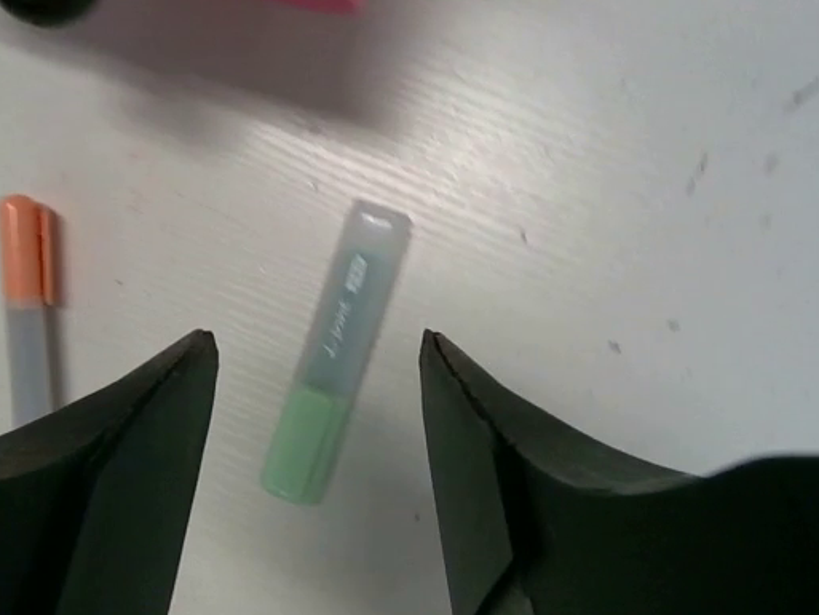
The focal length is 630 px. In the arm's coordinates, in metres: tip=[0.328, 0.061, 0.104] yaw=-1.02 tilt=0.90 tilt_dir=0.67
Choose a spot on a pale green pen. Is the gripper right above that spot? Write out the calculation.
Pale green pen: pixel (377, 234)
Where the gripper would land: (363, 320)
Error right in the image ≈ 0.005 m
Error up in the image ≈ 0.033 m
Image right, in the arm's axes = (cos(yaw), sin(yaw)) = (cos(-1.02), sin(-1.02)) = (0.523, -0.852)
Image up, in the arm's axes = (-sin(yaw), cos(yaw)) = (0.852, 0.523)
Move = error right · image right + error up · image up = 0.005 · (0.523, -0.852) + 0.033 · (0.852, 0.523) = (0.031, 0.013) m
Target = tip + move = (0.328, 0.061) + (0.031, 0.013) = (0.359, 0.074) m
Length of the move = √(0.031² + 0.013²) = 0.034 m
Lined up (within 0.02 m)? 0.034 ≥ 0.02, so no
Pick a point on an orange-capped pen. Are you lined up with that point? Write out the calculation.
Orange-capped pen: pixel (26, 219)
Where the gripper would land: (363, 320)
Error right in the image ≈ -0.134 m
Error up in the image ≈ 0.038 m
Image right, in the arm's axes = (cos(yaw), sin(yaw)) = (cos(-1.02), sin(-1.02)) = (0.523, -0.852)
Image up, in the arm's axes = (-sin(yaw), cos(yaw)) = (0.852, 0.523)
Move = error right · image right + error up · image up = -0.134 · (0.523, -0.852) + 0.038 · (0.852, 0.523) = (-0.038, 0.134) m
Target = tip + move = (0.328, 0.061) + (-0.038, 0.134) = (0.290, 0.195) m
Length of the move = √((-0.038)² + 0.134²) = 0.139 m
Lined up (within 0.02 m)? 0.139 ≥ 0.02, so no
